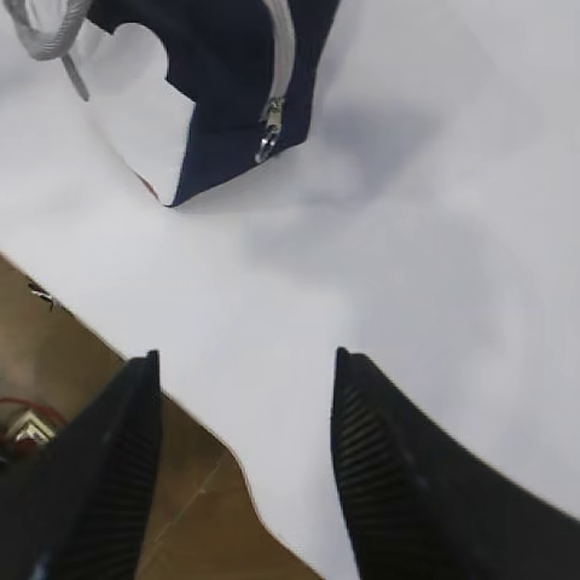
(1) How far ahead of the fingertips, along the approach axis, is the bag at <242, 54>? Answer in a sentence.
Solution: Looking down the gripper's axis, the fingertips are behind the bag at <242, 54> by 23.7 cm.
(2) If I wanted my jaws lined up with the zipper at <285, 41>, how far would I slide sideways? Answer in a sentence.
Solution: The horizontal offset in the image from the tool tip to the zipper at <285, 41> is 2.7 cm to the right.
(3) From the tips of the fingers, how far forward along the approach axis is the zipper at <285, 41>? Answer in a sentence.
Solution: Along the gripper's pointing direction, the zipper at <285, 41> lies ahead of the fingertips by 24.6 cm.
